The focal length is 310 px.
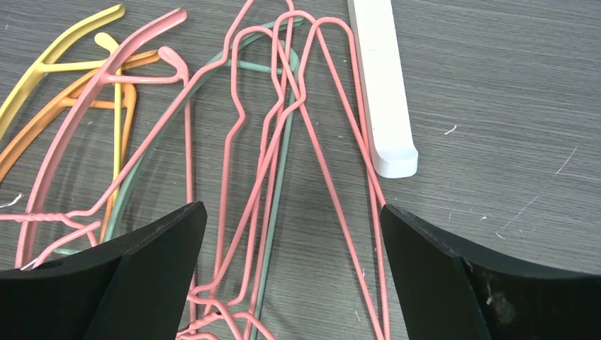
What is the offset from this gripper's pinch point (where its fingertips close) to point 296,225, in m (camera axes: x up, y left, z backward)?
(-0.022, -0.003, -0.085)

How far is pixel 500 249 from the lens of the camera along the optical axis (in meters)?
0.229

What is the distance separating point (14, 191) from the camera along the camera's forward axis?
0.795 ft

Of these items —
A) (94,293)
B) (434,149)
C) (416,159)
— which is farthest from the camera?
(434,149)

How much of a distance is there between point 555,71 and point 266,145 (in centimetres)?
24.1

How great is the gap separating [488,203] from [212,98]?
0.232m

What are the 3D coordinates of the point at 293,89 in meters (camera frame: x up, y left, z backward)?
(0.067, 0.003, -0.245)

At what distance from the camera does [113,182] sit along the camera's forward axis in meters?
0.224

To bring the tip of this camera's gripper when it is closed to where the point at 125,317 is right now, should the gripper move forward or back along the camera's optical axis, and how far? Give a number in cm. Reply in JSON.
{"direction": "back", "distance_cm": 6.7}

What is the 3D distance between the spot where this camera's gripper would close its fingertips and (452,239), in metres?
0.075

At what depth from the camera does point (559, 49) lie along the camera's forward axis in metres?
0.247

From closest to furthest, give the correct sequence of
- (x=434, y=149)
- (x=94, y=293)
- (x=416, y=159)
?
(x=94, y=293), (x=416, y=159), (x=434, y=149)

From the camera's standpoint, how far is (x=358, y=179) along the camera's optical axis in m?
0.238

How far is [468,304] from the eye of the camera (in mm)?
75

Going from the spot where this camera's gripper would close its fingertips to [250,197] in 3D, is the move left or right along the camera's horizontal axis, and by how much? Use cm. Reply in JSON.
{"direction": "left", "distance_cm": 3.1}

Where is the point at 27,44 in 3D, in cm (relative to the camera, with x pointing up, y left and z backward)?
(10.9, 22.8, -25.7)

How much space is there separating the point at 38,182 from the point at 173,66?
0.129 metres

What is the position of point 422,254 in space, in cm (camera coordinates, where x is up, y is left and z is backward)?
(-2.7, -4.2, -10.3)

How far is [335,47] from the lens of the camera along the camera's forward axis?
9.90 inches

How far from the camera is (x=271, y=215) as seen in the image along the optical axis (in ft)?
0.769

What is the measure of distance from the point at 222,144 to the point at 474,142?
199 millimetres

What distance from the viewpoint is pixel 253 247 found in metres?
0.230

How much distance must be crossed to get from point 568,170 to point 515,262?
222 millimetres

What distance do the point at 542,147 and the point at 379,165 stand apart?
135mm

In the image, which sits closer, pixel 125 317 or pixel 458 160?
pixel 125 317

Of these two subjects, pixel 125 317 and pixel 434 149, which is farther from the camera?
pixel 434 149

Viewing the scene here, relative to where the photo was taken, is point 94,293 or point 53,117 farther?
point 53,117
